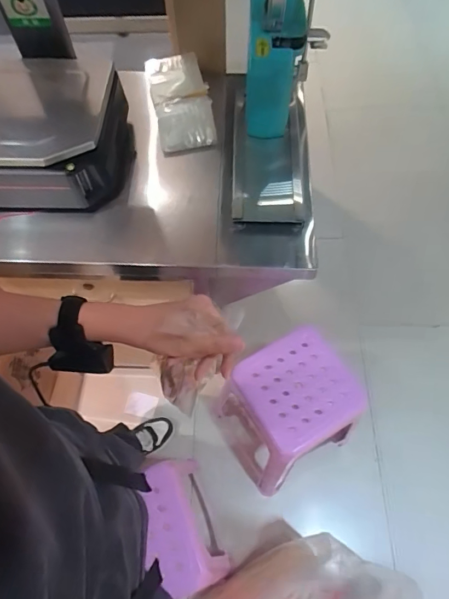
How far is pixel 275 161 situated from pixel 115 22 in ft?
5.349

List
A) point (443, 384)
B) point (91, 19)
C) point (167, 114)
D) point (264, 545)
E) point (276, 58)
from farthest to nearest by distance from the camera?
point (91, 19), point (443, 384), point (264, 545), point (167, 114), point (276, 58)

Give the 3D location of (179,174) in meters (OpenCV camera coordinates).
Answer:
(-0.108, -0.304, 1.021)

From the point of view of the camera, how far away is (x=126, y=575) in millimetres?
476

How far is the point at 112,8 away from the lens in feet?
6.773

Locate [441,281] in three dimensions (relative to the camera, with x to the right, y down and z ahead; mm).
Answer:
(855, -71, 1650)

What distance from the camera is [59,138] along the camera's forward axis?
1.023 metres

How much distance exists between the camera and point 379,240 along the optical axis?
1728mm

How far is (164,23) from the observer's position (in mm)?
2019

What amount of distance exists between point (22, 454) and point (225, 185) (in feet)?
2.626

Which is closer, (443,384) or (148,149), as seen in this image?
(148,149)

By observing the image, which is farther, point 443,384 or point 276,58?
point 443,384

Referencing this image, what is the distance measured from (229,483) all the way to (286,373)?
0.534 meters

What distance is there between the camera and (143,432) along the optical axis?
136.2 cm

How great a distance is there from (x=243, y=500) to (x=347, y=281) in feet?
3.076

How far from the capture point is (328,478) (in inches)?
53.56

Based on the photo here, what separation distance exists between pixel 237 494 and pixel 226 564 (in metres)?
0.232

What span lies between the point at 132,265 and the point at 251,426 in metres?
0.810

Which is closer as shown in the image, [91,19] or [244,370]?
[244,370]

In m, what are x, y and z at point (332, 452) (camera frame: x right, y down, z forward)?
(0.359, 0.507, 1.399)

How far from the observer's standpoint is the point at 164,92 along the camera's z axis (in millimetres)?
1077

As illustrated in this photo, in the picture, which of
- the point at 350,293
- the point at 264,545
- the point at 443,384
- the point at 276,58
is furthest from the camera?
the point at 350,293

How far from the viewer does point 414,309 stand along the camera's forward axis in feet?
5.462
